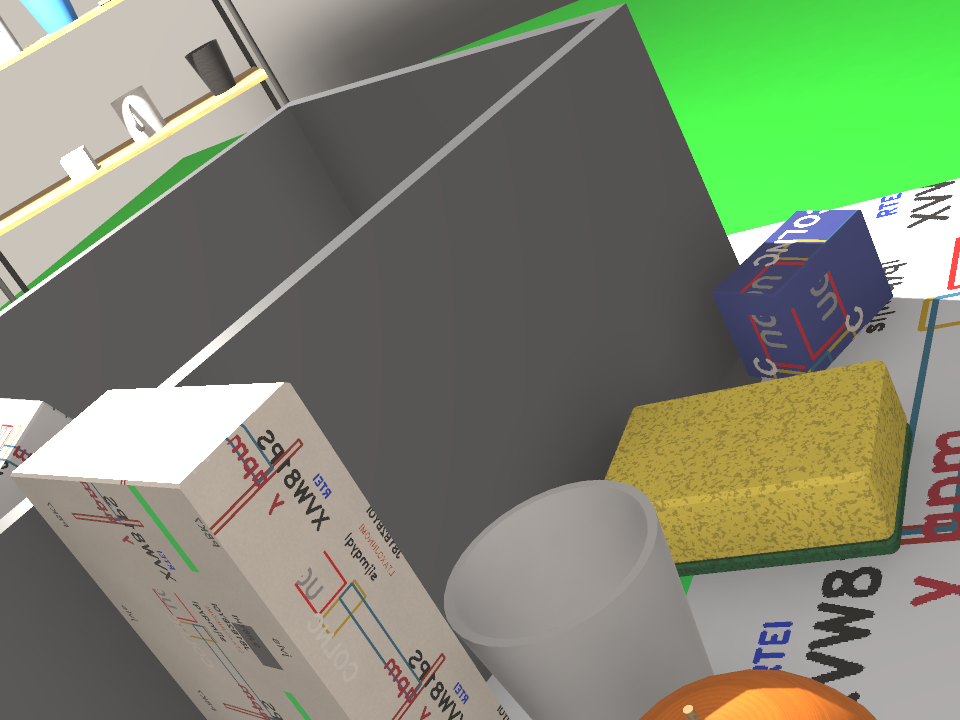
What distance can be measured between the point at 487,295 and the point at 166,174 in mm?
6230

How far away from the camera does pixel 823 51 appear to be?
313.2 centimetres

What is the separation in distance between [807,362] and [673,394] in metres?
0.06

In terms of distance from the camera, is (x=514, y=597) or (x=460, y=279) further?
(x=460, y=279)

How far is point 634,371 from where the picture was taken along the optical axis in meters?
0.51

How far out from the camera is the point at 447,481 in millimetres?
436

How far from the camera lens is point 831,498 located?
398mm

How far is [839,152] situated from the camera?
8.388ft

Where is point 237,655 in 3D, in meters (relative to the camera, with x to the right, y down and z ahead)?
(-0.064, 0.078, 0.311)

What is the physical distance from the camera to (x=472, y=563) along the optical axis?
1.190ft

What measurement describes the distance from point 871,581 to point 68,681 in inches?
10.18

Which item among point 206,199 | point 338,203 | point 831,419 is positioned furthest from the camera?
point 338,203

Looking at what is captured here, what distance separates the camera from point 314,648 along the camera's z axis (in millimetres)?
286

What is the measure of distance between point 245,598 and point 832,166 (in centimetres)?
242.1

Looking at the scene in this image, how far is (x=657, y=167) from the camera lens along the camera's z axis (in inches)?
20.34

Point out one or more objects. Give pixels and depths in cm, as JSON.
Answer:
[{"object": "box", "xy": [804, 294], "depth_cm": 50.2}]

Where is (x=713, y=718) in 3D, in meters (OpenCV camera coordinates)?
(0.055, 0.085, 0.278)

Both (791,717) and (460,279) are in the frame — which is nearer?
(791,717)
